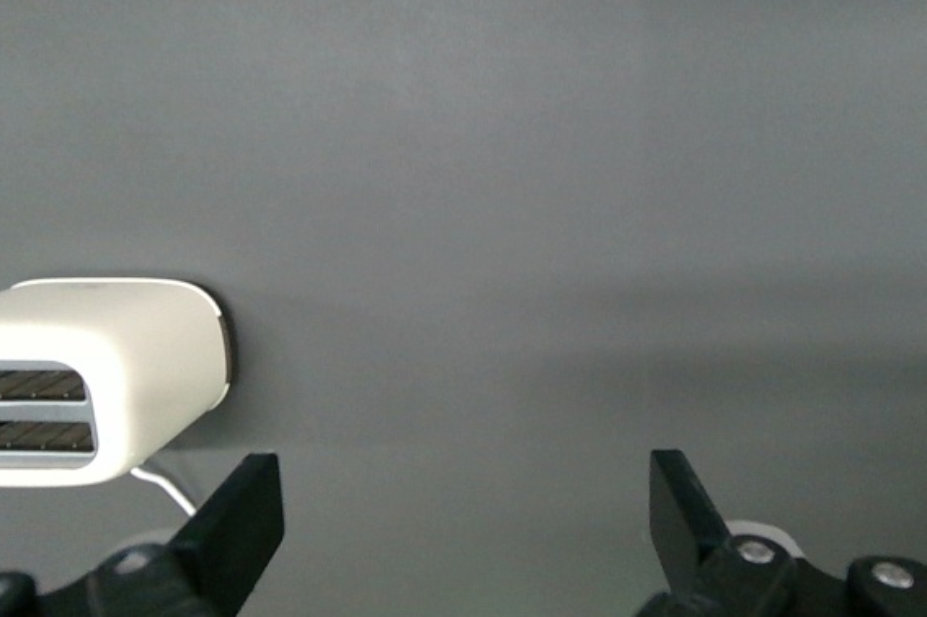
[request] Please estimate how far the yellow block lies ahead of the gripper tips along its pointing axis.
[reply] This photo doesn't show any yellow block.
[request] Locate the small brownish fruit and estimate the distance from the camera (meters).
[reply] This photo doesn't show any small brownish fruit.
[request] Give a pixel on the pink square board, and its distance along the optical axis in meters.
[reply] I can't find the pink square board in this picture.
